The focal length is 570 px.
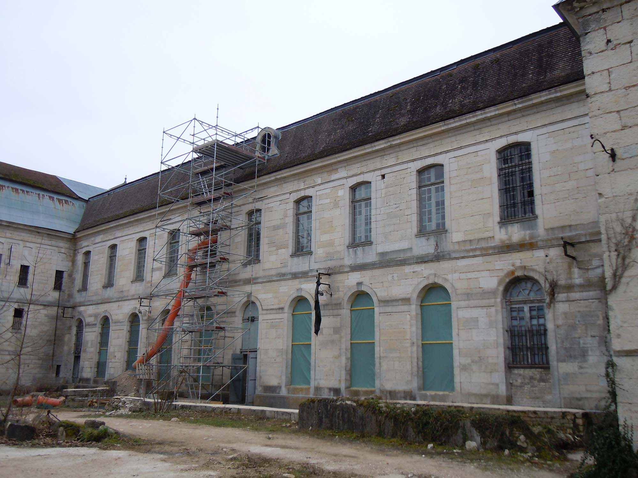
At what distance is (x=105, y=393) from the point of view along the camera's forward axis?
21219mm

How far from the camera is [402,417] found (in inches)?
432

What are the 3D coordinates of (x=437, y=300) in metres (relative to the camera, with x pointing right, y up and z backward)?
(3.16, -1.64, -15.07)

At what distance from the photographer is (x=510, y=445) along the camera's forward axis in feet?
31.5

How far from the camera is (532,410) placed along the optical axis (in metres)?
10.5

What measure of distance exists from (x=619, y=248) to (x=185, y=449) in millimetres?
8023

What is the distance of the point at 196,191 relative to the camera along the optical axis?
23016 mm

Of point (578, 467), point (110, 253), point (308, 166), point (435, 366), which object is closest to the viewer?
point (578, 467)

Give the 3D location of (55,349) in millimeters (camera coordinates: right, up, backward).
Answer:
(-12891, -5426, -27719)

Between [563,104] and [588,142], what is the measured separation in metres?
1.17

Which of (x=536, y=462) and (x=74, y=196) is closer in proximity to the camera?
(x=536, y=462)

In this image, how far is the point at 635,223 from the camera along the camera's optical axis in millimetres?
8141

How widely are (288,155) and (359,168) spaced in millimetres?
3394

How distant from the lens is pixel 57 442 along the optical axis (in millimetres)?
10586

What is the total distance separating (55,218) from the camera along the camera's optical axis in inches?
1126

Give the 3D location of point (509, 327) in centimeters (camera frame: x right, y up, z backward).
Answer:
(460, -214, -1367)

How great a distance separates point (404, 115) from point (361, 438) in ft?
31.6

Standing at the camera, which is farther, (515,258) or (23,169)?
(23,169)

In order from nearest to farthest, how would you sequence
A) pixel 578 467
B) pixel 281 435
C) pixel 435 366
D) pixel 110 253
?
pixel 578 467 < pixel 281 435 < pixel 435 366 < pixel 110 253

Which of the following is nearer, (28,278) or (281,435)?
(281,435)

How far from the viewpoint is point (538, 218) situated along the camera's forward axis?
13.5 m

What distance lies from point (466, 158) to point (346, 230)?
4.28m

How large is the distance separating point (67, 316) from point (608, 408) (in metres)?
24.8
